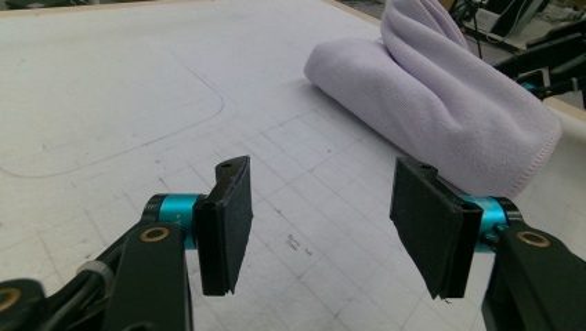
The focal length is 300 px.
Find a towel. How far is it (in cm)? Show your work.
Location: (442, 104)
Edge pixels: (373, 41), (540, 167)
Size in pixels = sqrt((540 - 373)**2 + (167 - 41)**2) = 209 px
Actual size ~ 16.0 cm
Depth = focal length * actual size / size in pixels = 300 * 16.0 / 209 = 23.0 cm
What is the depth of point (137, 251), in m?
0.061
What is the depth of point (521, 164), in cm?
18.7
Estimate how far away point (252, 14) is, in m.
0.400
